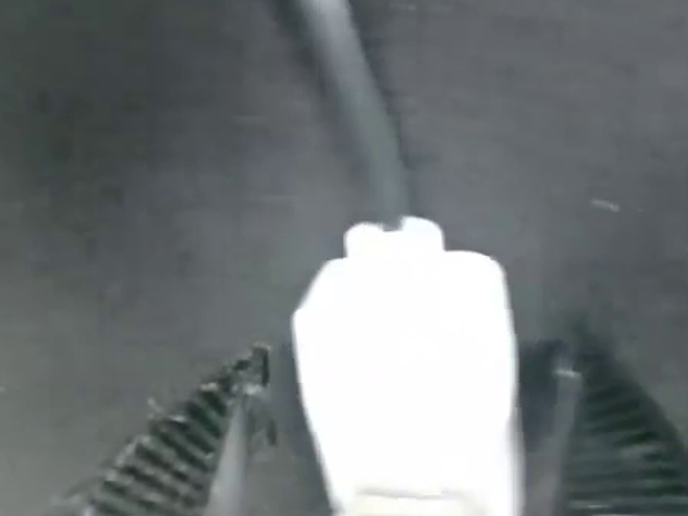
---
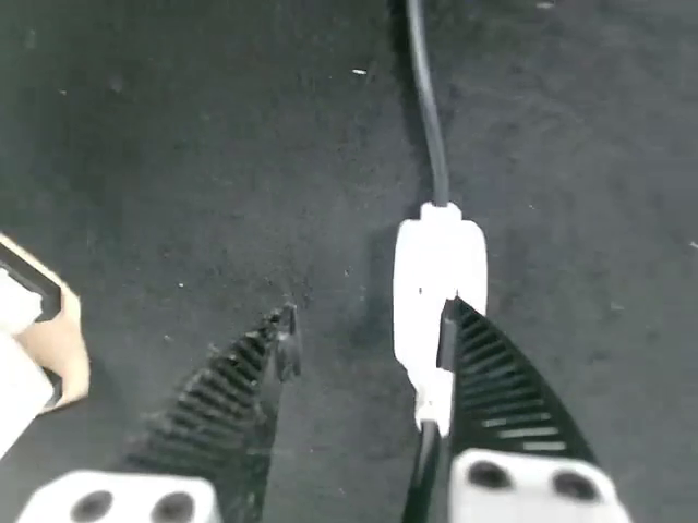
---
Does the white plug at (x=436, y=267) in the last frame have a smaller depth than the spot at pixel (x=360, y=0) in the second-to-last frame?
no
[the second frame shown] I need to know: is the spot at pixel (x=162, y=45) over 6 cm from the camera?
yes
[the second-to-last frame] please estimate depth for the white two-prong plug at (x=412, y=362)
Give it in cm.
10.9
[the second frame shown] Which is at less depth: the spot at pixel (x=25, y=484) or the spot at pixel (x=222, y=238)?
spot at pixel (x=222, y=238)
